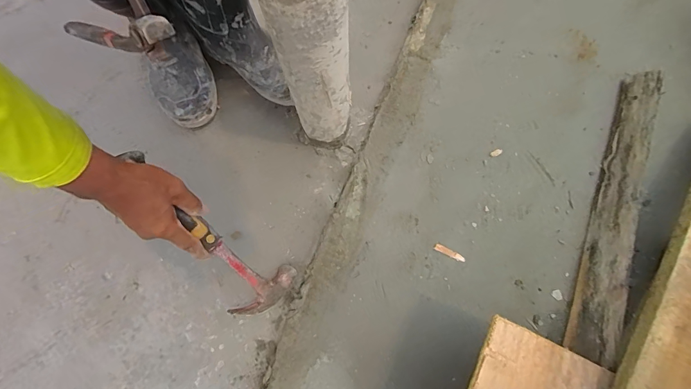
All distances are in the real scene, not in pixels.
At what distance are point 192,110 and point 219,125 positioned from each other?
0.191 feet

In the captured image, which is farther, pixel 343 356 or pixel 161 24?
pixel 343 356

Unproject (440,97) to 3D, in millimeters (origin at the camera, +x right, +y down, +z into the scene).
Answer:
(158, -162, 599)

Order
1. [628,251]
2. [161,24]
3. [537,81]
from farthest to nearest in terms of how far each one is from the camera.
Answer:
1. [537,81]
2. [628,251]
3. [161,24]

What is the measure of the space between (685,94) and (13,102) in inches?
35.84

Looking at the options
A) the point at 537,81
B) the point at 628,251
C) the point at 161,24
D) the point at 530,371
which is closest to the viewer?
the point at 161,24

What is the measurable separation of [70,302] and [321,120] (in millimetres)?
461

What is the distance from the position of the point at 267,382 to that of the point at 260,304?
0.108 m

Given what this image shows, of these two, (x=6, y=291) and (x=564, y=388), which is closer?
(x=564, y=388)

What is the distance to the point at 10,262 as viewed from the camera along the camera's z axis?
54.2 centimetres

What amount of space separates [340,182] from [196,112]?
24.8 centimetres

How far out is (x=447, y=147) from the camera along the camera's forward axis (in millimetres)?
580

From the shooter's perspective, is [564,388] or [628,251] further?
[628,251]

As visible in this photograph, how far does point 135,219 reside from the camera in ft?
1.290

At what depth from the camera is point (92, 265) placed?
21.52 inches

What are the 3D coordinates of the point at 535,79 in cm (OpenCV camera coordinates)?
(32.5, -19.6, 61.6)

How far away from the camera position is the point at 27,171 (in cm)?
30.2

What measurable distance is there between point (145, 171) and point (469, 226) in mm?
444

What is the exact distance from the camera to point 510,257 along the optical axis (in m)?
0.543

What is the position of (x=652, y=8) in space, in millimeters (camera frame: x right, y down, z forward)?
(560, -340, 658)

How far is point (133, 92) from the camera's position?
0.612m

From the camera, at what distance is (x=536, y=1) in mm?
642

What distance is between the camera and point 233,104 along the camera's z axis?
2.023ft
